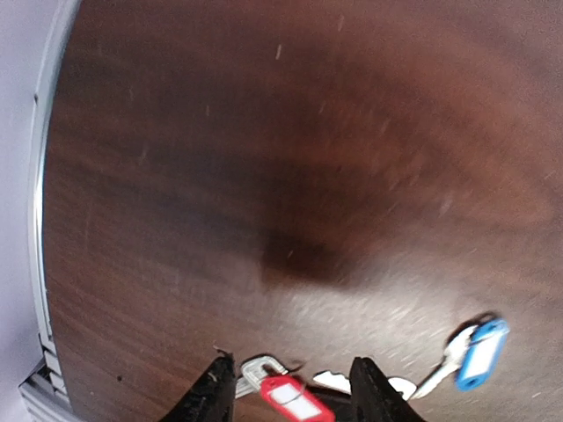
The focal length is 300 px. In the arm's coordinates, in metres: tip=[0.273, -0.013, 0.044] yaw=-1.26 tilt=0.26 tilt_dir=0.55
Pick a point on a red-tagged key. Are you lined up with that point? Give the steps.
Red-tagged key: at (286, 395)
Where the gripper would land: (298, 325)
Gap right in the picture ≈ -0.006 m
Gap up in the picture ≈ -0.042 m
Picture right, in the arm's axes = (cos(yaw), sin(yaw)) = (cos(-1.26), sin(-1.26)) = (0.306, -0.952)
Picture up, in the arm's axes = (-sin(yaw), cos(yaw)) = (0.952, 0.306)
Move = gap right × picture right + gap up × picture up = -0.006 × (0.306, -0.952) + (-0.042) × (0.952, 0.306) = (-0.042, -0.007) m
Target = tip + move = (0.273, -0.013) + (-0.042, -0.007) = (0.231, -0.020) m
Length of the move = √((-0.042)² + (-0.007)²) = 0.043 m
Lined up (within 0.02 m)? 0.043 ≥ 0.02, so no
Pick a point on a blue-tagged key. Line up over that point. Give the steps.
Blue-tagged key: at (487, 340)
Where the gripper would land: (298, 325)
Gap right in the picture ≈ 0.094 m
Gap up in the picture ≈ -0.011 m
Picture right, in the arm's axes = (cos(yaw), sin(yaw)) = (cos(-1.26), sin(-1.26)) = (0.306, -0.952)
Picture up, in the arm's axes = (-sin(yaw), cos(yaw)) = (0.952, 0.306)
Move = gap right × picture right + gap up × picture up = 0.094 × (0.306, -0.952) + (-0.011) × (0.952, 0.306) = (0.018, -0.093) m
Target = tip + move = (0.273, -0.013) + (0.018, -0.093) = (0.291, -0.106) m
Length of the move = √(0.018² + (-0.093)²) = 0.095 m
Lined up before moving (within 0.02 m)? 0.095 ≥ 0.02, so no
